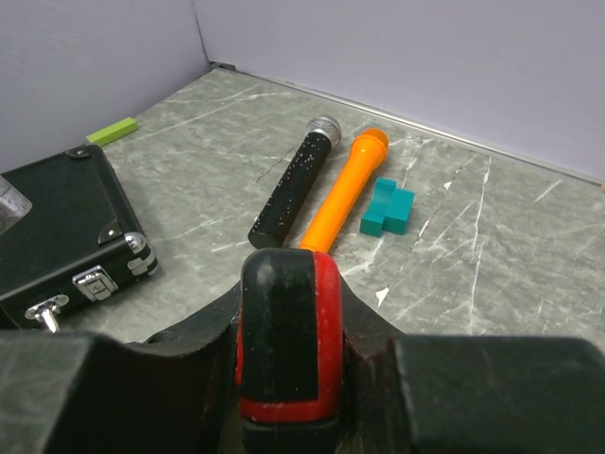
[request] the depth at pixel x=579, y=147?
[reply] About 49.2 cm from the camera.
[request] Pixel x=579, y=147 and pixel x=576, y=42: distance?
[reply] About 14.0 cm.
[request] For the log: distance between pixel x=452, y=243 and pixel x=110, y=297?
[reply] Estimated: 38.2 cm.
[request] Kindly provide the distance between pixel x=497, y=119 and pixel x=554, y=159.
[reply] Looks like 9.7 cm.
